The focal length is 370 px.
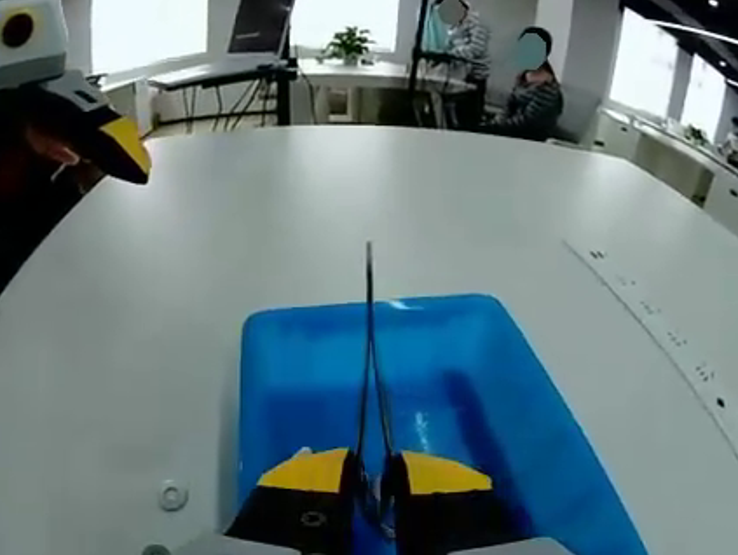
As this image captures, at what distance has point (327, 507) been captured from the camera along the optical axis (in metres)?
0.071

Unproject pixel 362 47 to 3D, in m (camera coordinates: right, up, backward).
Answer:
(-0.068, 1.927, -2.664)

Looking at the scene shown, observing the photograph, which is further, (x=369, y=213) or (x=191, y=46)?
(x=191, y=46)

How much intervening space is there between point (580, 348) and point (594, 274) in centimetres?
11.6

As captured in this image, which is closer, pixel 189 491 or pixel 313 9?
pixel 189 491

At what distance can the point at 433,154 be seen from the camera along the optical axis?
21.75 inches

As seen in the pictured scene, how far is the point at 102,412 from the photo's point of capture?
0.155 m

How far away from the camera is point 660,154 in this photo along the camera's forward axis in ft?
6.888

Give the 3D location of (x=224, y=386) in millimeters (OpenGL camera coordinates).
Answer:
(-79, -59, -184)

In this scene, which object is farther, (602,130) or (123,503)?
(602,130)

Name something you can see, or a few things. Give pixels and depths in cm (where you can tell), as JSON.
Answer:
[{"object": "container", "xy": [463, 384], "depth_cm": 19.0}, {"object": "tweezers", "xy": [370, 367]}]

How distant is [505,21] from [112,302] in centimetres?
483.0

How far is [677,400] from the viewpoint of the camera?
0.590ft

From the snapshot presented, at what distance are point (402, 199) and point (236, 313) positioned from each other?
232mm

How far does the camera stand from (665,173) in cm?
216.1

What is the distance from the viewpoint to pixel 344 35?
103.02 inches

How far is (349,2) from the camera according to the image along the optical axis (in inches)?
130.85

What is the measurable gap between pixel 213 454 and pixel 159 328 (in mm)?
103
